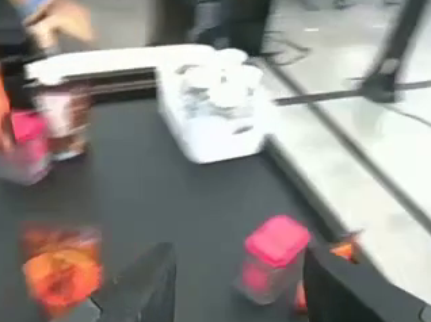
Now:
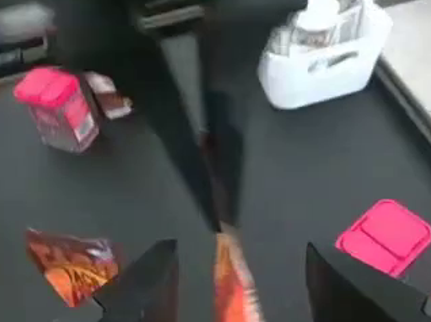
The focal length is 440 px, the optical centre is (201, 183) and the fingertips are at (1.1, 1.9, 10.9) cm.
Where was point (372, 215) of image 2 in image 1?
[270, 225]
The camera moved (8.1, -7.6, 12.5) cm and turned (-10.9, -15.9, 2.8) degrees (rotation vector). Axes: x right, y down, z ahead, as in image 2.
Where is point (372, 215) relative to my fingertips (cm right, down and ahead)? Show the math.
Match in image 1: (270, 225)
Lens distortion: small
With the camera's turn undone = (270, 225) rotated by (10.9, 15.9, -2.8) degrees = (405, 134)
Parallax in y = 134 − 215 = -81 px
Pixels from centre = 134 − 183 = -49 px
Depth = (focal length × move down − pixels from centre × move ahead) ÷ parallax = (440 × (-7.6) − (-49) × 12.5) ÷ (-81) = (-3344 − (-612.5)) ÷ (-81) = -2731.5 ÷ (-81) = 33.7 cm
Right of the camera = (x − centre x) × depth ÷ focal length = (372 − 201) × 33.7 ÷ 440 = 13.1 cm
Down from the camera = (y − centre y) × depth ÷ focal length = (215 − 183) × 33.7 ÷ 440 = 2.5 cm
Offset = (right, down, depth) − fingertips = (13.1, 2.5, 33.7) − (1.1, 1.9, 10.9) = (12.0, 0.6, 22.8) cm
Is that point where the fingertips would close? no
